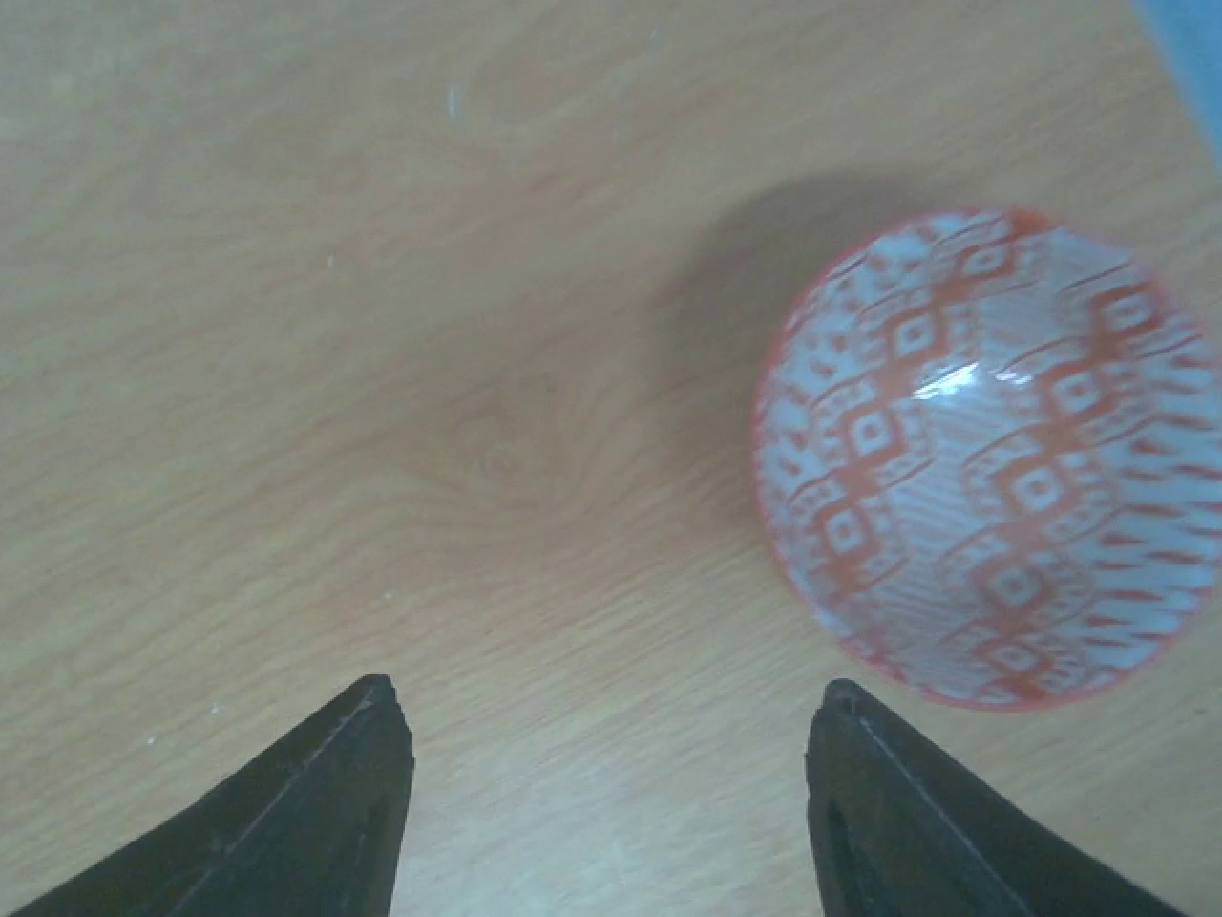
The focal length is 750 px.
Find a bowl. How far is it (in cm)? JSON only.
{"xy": [986, 457], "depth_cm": 21.8}
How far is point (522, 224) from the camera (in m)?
0.228
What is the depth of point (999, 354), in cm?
21.3
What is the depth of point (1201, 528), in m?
0.178
